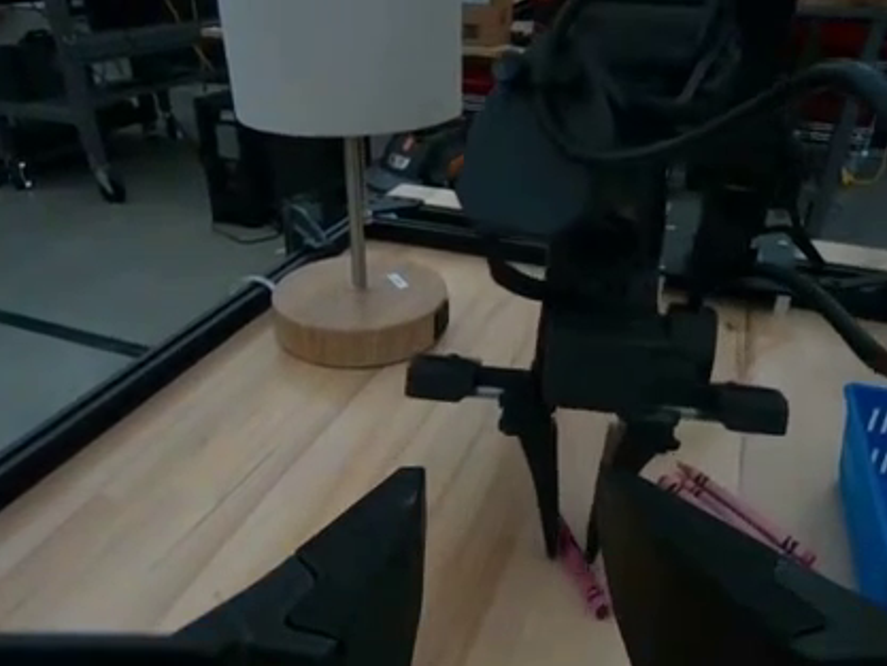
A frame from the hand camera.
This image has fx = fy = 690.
The pink crayon at (571, 556) on the left side of the tool? (Y/N) Answer: N
Please estimate how far the pink crayon at (571, 556) lies ahead of the gripper tips along its pointing axis. Answer: Measured along the approach axis, the fingertips are short of the pink crayon at (571, 556) by 21.1 cm.
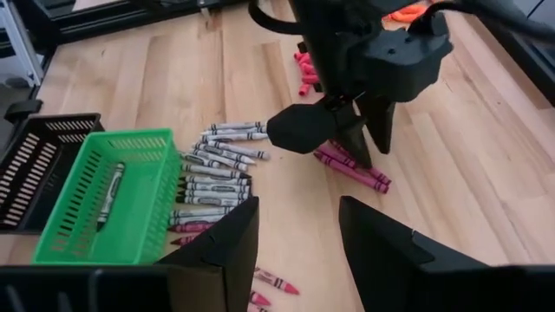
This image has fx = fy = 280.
The green basket at (127, 242) on the left side of the tool? (Y/N) Answer: Y
Please estimate how far the grey crayon at (258, 154) lies ahead of the gripper tips along its pointing axis. Answer: Measured along the approach axis, the fingertips are short of the grey crayon at (258, 154) by 22.8 cm.
